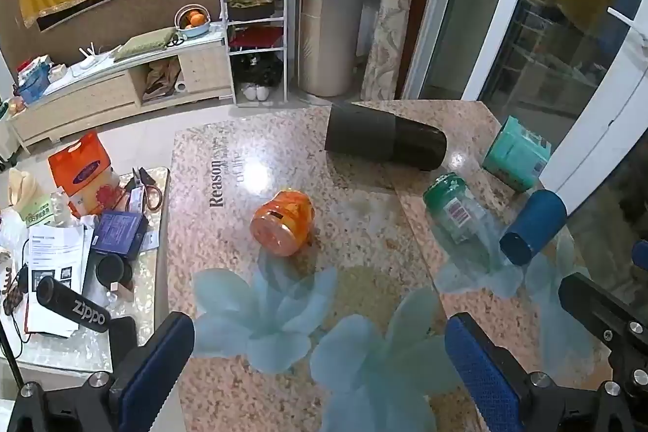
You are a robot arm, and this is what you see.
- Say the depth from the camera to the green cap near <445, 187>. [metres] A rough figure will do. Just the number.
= 0.36
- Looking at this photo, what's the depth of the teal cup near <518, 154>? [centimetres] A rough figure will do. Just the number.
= 39
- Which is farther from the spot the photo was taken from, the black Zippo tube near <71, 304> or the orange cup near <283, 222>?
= black Zippo tube
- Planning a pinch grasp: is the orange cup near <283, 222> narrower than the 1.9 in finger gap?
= No
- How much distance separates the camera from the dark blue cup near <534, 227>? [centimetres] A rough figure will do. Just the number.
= 35
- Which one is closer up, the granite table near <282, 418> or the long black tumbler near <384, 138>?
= granite table
